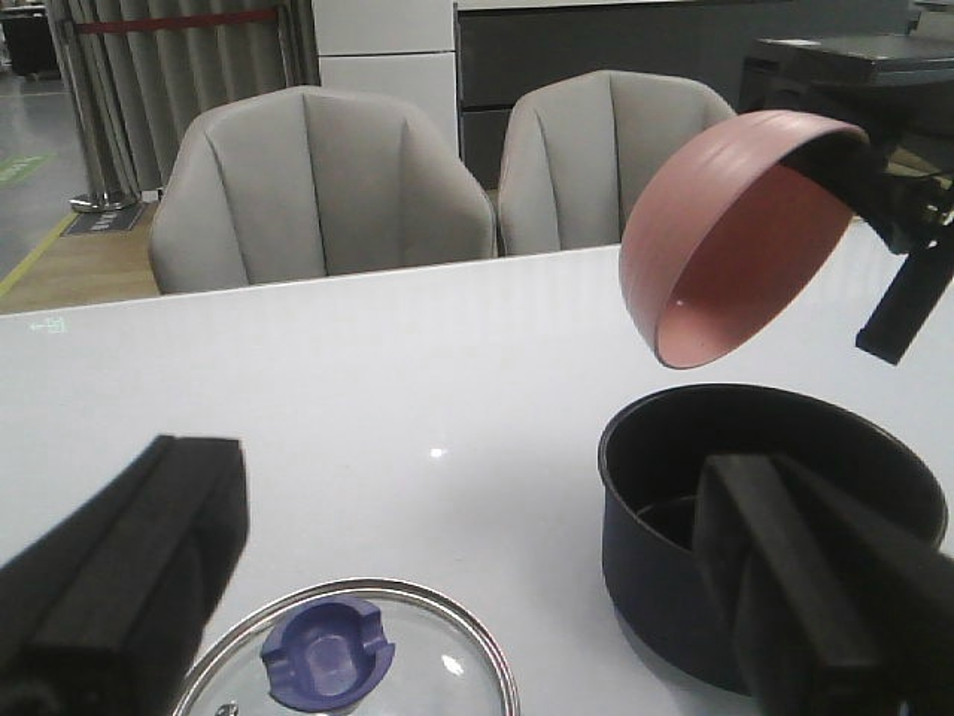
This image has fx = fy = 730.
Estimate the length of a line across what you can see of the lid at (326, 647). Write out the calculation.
Real size ≈ 15.4 cm
Edge pixels: (212, 647), (498, 647)
Size in the image = 498 - 212 = 286 px
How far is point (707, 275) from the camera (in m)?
0.396
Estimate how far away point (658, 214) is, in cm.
32.9
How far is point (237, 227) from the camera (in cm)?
106.2
